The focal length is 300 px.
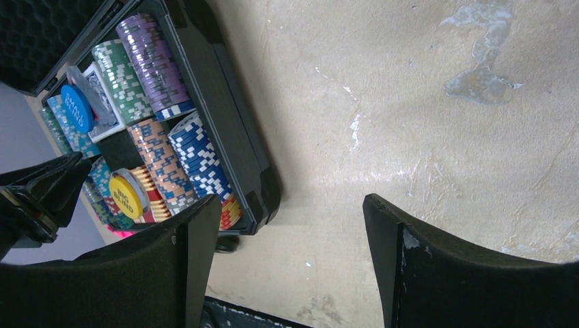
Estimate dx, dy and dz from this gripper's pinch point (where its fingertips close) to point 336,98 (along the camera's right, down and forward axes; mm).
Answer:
(33, -67, 71)

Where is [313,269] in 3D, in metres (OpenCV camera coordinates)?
(0.019, 0.106, 0.313)

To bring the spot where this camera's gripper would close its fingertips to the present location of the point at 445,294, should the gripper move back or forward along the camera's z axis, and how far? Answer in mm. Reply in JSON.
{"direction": "back", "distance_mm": 80}

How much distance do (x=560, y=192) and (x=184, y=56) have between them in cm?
25.6

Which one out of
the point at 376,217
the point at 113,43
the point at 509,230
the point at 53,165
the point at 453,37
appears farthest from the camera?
the point at 53,165

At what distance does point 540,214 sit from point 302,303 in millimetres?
257

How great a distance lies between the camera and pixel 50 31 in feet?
0.99

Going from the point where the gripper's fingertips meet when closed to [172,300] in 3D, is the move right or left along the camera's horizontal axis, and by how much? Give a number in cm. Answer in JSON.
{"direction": "left", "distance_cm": 3.6}

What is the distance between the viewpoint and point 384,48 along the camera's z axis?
0.619 ft

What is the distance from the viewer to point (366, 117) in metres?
0.21

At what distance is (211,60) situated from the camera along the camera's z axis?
233mm

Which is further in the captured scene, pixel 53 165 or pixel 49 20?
pixel 53 165

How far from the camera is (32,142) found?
616 millimetres

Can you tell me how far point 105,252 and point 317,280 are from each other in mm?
268

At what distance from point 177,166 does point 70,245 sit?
0.57 meters

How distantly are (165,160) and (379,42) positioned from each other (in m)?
0.20

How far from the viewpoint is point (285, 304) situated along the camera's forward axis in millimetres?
368

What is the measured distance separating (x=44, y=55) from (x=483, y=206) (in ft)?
1.51

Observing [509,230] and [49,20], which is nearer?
[509,230]

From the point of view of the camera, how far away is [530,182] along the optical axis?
174mm

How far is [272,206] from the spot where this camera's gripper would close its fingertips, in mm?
119

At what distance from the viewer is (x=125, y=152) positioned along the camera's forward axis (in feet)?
1.05

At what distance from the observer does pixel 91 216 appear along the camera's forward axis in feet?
2.18

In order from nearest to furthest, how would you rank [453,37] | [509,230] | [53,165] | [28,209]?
1. [453,37]
2. [509,230]
3. [28,209]
4. [53,165]

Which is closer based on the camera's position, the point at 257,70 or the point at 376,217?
the point at 376,217

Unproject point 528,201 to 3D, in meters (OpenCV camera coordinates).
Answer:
(0.142, 0.020, 0.179)

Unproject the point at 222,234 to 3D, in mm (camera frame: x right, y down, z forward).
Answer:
(-69, 62, 281)
